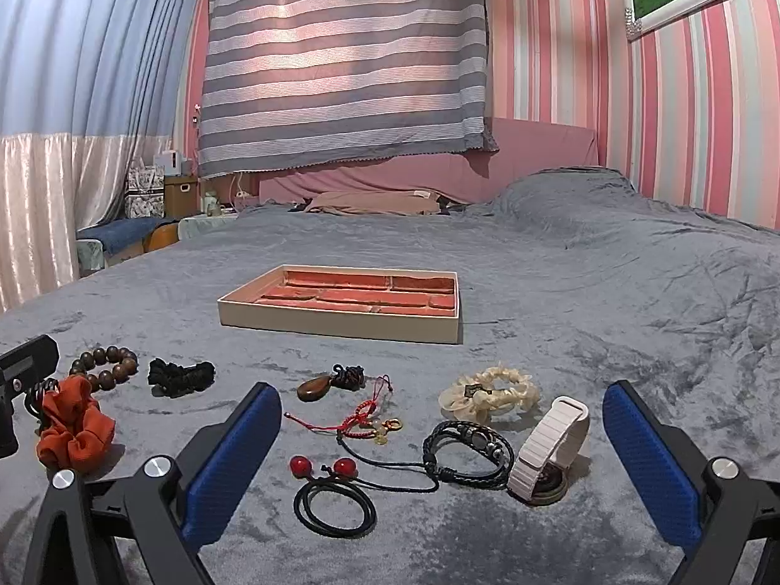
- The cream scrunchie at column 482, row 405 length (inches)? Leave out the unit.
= 3.2
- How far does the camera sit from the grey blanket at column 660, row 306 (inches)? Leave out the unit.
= 21.0
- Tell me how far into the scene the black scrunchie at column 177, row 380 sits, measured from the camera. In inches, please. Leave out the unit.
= 12.3
